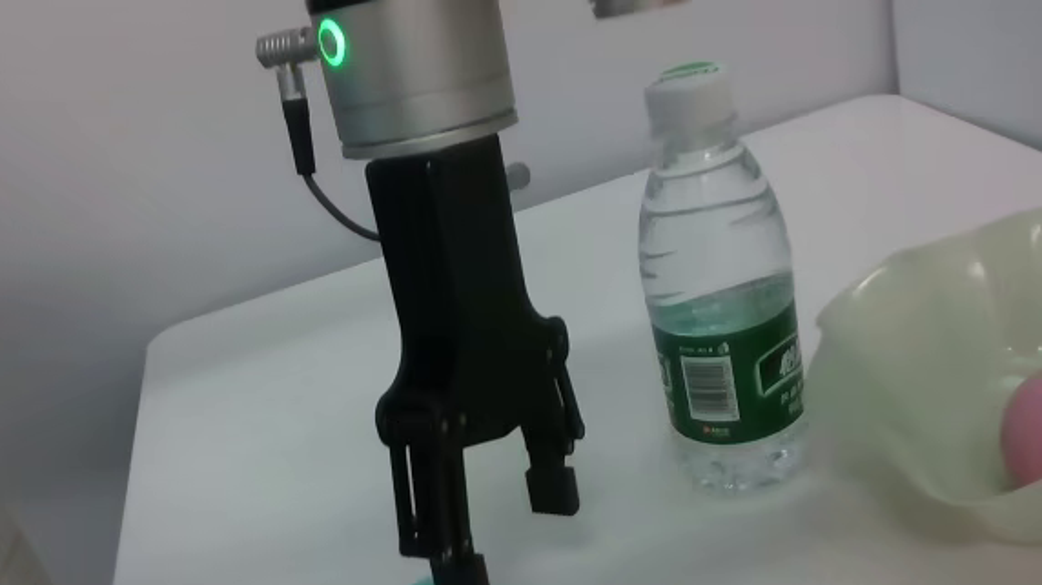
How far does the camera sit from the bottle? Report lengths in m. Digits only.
0.443
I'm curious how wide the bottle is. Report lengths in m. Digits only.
0.059
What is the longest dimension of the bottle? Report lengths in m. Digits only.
0.180
